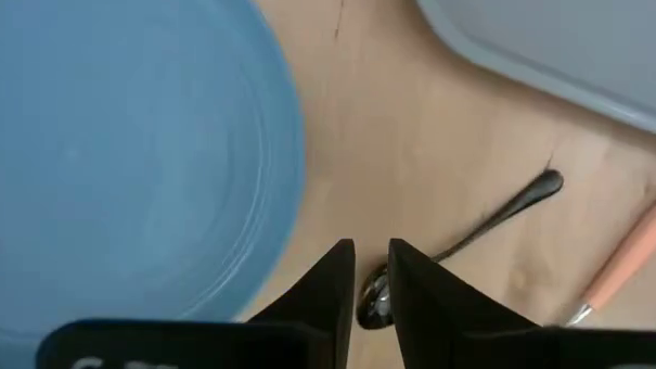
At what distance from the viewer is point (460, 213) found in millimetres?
236

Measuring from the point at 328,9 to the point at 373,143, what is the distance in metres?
0.08

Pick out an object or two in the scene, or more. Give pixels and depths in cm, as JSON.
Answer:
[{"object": "spoon bowl", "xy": [375, 303], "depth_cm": 22.6}]

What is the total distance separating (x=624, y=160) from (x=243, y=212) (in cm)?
27.2

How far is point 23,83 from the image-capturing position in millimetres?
192

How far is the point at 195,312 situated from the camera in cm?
20.0

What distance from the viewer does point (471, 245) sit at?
0.24m

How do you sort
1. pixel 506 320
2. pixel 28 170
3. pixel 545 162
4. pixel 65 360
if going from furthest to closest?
1. pixel 545 162
2. pixel 28 170
3. pixel 506 320
4. pixel 65 360

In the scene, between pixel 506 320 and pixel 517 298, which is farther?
pixel 517 298

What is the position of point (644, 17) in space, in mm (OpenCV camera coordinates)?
(218, -115, 236)

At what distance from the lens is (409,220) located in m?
0.23

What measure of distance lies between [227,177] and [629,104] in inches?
10.98

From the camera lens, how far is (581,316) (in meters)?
0.26

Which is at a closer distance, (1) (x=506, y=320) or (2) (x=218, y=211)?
(1) (x=506, y=320)

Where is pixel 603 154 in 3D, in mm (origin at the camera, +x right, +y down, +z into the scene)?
(199, -22, 246)

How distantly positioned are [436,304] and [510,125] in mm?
208

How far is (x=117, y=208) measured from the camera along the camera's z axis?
20.4cm

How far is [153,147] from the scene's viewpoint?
20.3 cm
